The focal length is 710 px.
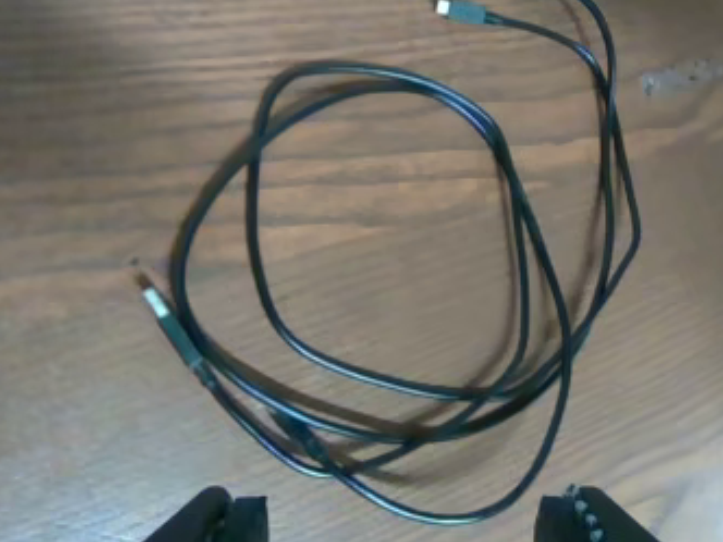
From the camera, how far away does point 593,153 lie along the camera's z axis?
398mm

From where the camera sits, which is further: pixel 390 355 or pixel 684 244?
pixel 684 244

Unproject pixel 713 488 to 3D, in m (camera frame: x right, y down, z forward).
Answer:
(0.200, 0.124, 0.389)

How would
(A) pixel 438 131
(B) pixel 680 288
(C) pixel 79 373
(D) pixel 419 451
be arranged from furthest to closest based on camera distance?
1. (B) pixel 680 288
2. (A) pixel 438 131
3. (D) pixel 419 451
4. (C) pixel 79 373

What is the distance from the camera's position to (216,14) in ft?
1.041

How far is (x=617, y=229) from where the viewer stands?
39.4 cm

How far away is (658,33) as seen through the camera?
0.442 metres

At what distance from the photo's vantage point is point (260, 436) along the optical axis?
288 millimetres

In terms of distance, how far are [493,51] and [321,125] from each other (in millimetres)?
116

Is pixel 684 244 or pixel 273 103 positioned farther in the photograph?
pixel 684 244

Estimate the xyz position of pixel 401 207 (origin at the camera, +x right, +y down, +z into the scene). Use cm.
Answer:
(2.0, -3.0, 33.8)

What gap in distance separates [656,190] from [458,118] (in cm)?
14.0

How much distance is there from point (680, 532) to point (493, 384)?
0.475 ft

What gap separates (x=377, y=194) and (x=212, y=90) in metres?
0.087

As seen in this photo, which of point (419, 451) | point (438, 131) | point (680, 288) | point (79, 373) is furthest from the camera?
point (680, 288)

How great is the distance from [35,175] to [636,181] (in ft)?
1.035

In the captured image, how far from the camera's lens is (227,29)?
1.045ft

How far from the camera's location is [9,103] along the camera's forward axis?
0.275 meters

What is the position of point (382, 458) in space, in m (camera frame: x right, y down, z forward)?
(0.009, 0.082, 0.310)

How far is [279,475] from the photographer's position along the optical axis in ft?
0.953

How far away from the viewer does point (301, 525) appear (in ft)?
0.953

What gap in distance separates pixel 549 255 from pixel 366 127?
0.118 m

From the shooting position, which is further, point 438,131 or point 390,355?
point 438,131
